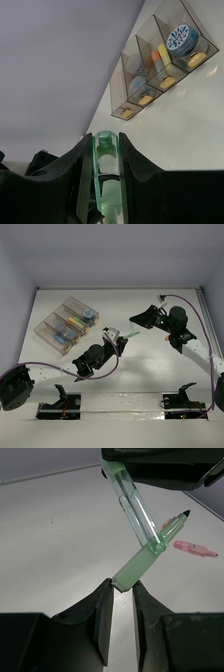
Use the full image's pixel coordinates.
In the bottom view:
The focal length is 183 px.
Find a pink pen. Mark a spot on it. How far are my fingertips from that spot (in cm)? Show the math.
Where the fingertips would meet: at (122, 582), depth ≈ 14.9 cm
Pink pen: at (194, 548), depth ≈ 46.3 cm
Forward = object depth − fingertip depth = 46.3 − 14.9 = 31.4 cm
Right of the fingertips ≈ 16.9 cm
Down from the fingertips ≈ -5.2 cm
Distance = √(forward² + right² + down²) = √(31.4² + 16.9² + (-5.2)²) = 36.0 cm
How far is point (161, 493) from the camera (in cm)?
61.1
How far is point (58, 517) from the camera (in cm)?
45.3
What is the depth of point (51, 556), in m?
0.380
